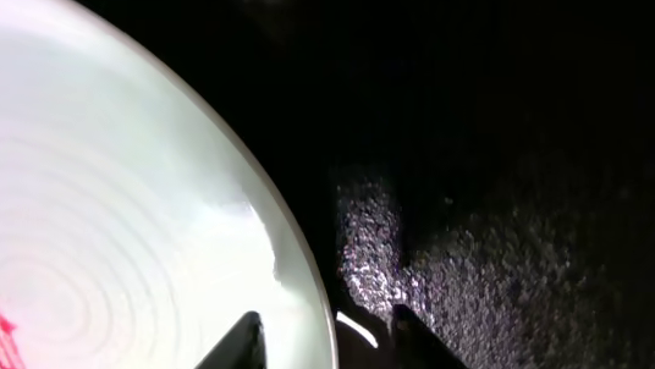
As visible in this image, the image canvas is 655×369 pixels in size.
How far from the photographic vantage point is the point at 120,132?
9.8 centimetres

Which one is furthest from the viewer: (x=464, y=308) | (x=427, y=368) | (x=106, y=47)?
(x=464, y=308)

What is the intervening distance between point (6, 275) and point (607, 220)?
172mm

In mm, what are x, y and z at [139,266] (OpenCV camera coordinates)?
(-54, 24, 112)

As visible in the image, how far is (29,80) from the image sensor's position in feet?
0.316

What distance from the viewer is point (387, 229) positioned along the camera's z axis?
0.106 metres

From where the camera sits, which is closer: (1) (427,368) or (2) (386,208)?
(1) (427,368)

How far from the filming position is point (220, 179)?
0.099 metres

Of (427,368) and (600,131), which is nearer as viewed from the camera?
(427,368)

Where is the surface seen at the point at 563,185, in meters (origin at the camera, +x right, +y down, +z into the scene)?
(0.057, 0.000, 0.098)

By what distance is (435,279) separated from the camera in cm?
11.0

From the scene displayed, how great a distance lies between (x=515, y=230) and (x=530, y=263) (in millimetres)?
11

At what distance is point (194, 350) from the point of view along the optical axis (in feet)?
0.394

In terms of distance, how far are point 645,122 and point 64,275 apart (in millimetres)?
159

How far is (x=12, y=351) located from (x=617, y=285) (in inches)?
7.45

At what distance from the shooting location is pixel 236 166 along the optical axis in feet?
0.320

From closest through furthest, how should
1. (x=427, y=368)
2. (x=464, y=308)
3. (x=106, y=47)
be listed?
(x=427, y=368) → (x=106, y=47) → (x=464, y=308)

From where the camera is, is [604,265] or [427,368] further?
[604,265]

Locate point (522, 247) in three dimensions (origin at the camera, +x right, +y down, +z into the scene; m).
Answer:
(0.051, 0.017, 0.104)

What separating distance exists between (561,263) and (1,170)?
153mm

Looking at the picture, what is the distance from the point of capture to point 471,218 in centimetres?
10.3

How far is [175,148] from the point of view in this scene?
0.098 meters
